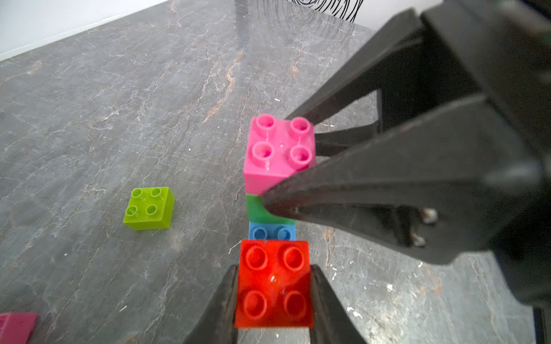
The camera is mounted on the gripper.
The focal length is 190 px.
**Distance from the jaw tips to the pink brick at <280, 145> along the approach axis (inches)? A rough figure will do. Tell me briefly.**
About 1 inch along the axis.

**What's the distance from the claw tips to the green brick at <148, 214> (inches)? A rough figure will do. Tell me briefly.**
I estimate 5 inches.

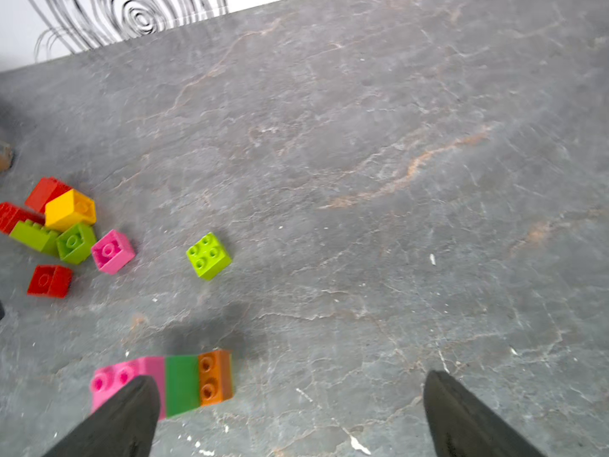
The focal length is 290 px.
**Distance from the jaw tips to the orange brick at <215, 361> along the approach axis (inches)? A rough figure will do. Tell me briefly.**
About 3 inches along the axis.

**What's the distance from the claw tips to the green brick at <181, 365> (inches)? A rough figure will do. Tell me briefly.**
I estimate 5 inches.

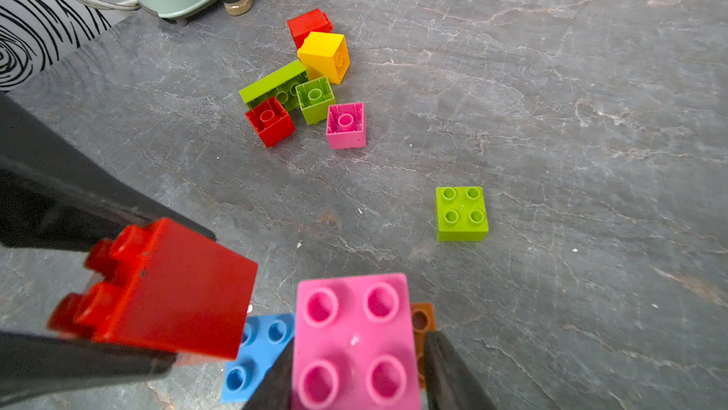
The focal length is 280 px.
**Distance from the jaw tips to the green brick at <458, 201> along the approach axis (inches)? A rough figure will do. Tell me briefly.**
About 4 inches along the axis.

**What's the distance from the claw tips to the lime brick at <316, 96> (inches)? A rough figure will do. Tell me briefly.**
I estimate 9 inches.

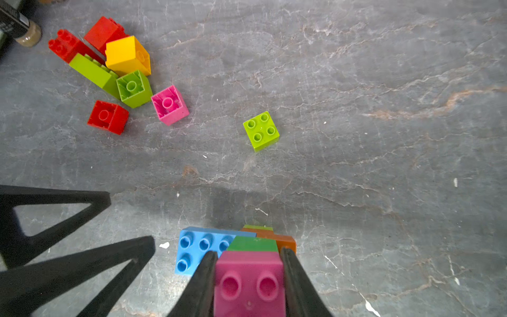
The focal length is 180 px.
**Distance from the jaw tips to the green brick at <263, 133> along the approach axis (inches)? A rough figure will do. Tell me briefly.**
About 5 inches along the axis.

**What's the distance from the claw tips to the pink brick at <171, 109> (inches)? A rough figure will do. Tell me briefly.**
I estimate 7 inches.

